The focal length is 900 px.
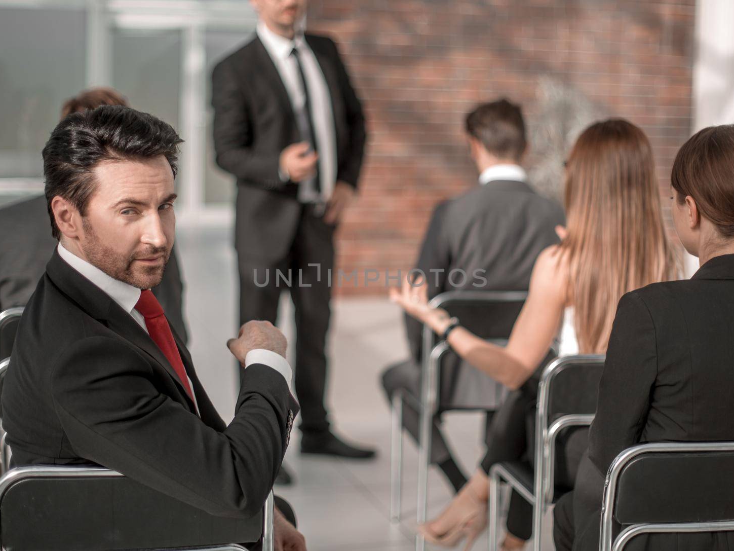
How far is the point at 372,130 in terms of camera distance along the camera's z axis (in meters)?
6.41

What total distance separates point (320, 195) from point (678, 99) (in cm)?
469

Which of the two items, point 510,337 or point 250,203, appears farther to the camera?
point 250,203

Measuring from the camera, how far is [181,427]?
1.17 meters

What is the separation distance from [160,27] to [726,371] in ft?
25.6

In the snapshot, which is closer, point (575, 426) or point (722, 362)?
point (722, 362)

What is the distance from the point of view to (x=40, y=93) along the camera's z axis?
24.4 ft

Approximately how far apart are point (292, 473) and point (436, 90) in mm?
3959

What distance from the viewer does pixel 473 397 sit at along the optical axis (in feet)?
8.91

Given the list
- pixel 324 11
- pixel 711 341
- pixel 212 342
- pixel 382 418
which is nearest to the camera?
pixel 711 341

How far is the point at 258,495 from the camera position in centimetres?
122

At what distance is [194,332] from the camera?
5384 millimetres

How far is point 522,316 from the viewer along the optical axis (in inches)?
86.6

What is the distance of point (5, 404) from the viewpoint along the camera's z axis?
3.99 feet

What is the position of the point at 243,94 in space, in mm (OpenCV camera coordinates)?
(-440, -648, 3215)

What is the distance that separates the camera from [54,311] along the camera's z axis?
47.1 inches

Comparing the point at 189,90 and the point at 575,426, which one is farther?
the point at 189,90

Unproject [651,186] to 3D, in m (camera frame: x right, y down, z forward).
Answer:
(0.65, -0.20, 2.06)

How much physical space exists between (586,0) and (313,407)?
15.0 ft

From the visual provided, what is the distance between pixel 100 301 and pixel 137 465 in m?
0.23

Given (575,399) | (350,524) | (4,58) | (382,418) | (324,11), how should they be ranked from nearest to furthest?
(575,399), (350,524), (382,418), (324,11), (4,58)

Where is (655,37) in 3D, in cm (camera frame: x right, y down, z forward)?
(223, -184, 696)

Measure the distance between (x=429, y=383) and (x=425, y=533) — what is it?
1.41ft
